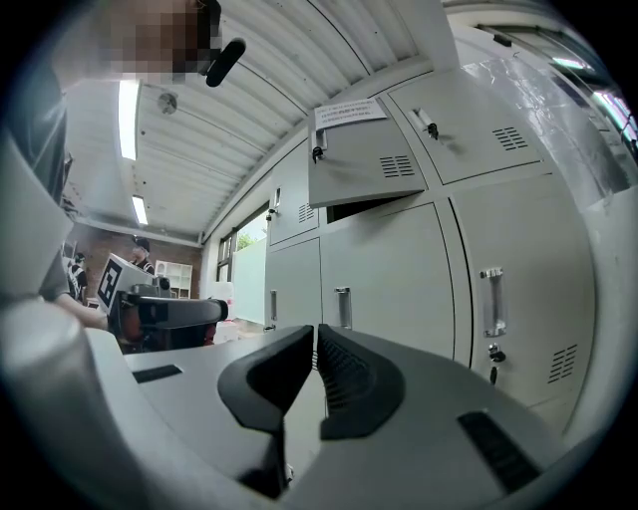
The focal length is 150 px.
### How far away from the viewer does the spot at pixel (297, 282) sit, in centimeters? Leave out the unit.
45.8

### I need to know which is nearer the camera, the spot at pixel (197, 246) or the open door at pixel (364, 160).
open door at pixel (364, 160)

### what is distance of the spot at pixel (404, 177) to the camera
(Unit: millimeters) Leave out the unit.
279

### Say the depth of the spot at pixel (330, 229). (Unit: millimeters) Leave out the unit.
410

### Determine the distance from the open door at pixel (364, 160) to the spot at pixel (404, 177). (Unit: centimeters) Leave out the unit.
10.1

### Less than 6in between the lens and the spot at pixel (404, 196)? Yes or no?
no

